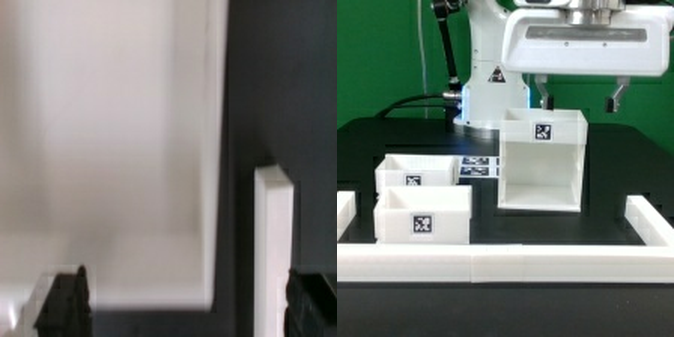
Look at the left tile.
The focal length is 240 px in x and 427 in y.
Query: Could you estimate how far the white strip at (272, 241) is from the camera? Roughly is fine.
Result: 20 cm
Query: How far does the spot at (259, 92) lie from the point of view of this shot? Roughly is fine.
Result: 21 cm
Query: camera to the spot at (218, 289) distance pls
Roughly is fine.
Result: 24 cm
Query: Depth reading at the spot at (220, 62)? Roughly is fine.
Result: 20 cm
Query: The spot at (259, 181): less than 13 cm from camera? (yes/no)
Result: no
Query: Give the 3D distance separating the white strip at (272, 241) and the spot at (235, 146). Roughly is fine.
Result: 5 cm
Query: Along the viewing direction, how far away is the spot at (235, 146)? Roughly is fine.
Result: 21 cm
